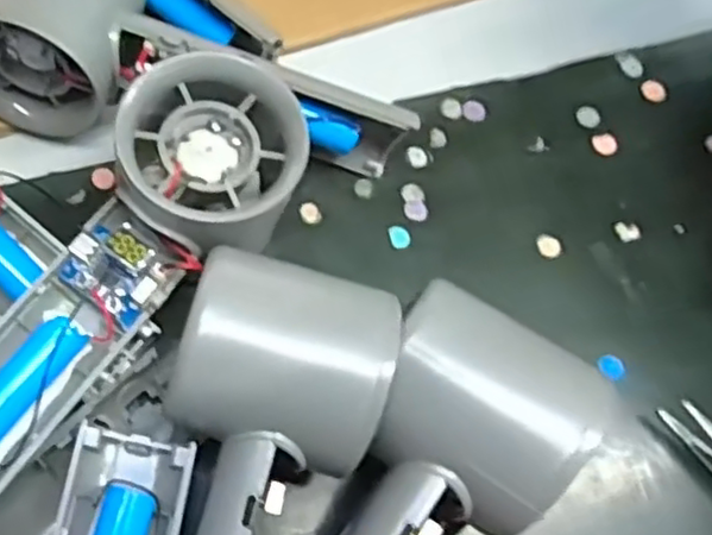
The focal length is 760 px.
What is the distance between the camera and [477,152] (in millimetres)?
309

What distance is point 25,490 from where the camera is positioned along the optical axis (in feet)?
0.724

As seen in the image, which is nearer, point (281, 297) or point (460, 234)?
point (281, 297)

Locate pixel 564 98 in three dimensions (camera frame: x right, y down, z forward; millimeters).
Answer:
(76, -65, 328)

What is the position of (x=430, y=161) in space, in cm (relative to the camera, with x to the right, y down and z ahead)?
(2.5, -4.0, 30.3)

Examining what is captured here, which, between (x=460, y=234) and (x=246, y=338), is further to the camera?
(x=460, y=234)

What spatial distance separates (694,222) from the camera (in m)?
0.315

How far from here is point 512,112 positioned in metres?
0.319

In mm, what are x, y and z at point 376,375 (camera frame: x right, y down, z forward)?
(4, 29, 207)

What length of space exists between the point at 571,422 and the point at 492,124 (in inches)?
5.43

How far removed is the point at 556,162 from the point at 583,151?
1.2 cm

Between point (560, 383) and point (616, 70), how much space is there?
0.541ft

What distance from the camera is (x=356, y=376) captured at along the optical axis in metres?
0.206

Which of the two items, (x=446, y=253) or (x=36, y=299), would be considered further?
(x=446, y=253)

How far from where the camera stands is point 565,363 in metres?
0.228

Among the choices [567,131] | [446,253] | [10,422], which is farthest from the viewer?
[567,131]

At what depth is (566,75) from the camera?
33.2cm

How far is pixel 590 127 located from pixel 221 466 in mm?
200

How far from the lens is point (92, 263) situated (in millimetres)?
223

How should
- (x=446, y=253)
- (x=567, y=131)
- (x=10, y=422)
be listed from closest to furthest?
(x=10, y=422) < (x=446, y=253) < (x=567, y=131)

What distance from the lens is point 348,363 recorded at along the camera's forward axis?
0.207m

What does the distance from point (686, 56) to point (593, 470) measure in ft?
0.575

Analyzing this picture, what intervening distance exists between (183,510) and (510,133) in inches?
7.55
